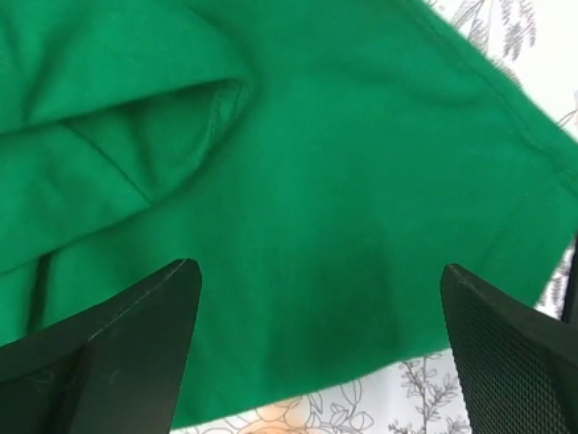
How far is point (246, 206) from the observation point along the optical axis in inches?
7.69

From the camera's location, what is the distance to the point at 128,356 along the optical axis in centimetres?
10.2

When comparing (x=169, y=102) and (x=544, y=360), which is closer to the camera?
(x=544, y=360)

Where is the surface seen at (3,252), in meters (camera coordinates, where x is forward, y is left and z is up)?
(0.193, 0.104, -0.013)

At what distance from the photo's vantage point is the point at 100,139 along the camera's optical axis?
188 mm

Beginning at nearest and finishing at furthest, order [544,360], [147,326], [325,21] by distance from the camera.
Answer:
[544,360] < [147,326] < [325,21]

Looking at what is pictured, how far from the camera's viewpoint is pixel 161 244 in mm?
199

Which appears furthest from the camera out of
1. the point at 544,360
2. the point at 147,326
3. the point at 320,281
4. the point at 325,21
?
the point at 320,281

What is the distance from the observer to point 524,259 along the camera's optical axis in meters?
0.20

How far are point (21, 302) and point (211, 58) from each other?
4.54 inches

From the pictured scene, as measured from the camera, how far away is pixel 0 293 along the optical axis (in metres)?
0.20

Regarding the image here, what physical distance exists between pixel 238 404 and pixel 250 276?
0.05 m

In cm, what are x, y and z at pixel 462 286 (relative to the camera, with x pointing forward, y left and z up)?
(12.5, -4.3, -1.7)

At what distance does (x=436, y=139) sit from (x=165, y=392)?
12.6 cm

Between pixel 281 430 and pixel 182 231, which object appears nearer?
pixel 182 231

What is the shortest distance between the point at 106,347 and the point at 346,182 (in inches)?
4.73

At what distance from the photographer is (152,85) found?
0.17 meters

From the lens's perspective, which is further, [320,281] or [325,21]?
[320,281]

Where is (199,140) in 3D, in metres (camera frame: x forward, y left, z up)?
(0.187, 0.032, 0.027)

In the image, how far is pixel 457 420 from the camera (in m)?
0.22

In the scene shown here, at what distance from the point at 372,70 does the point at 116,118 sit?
0.09 meters

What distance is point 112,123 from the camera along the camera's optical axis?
0.19 m

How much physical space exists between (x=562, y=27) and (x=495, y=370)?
140 millimetres
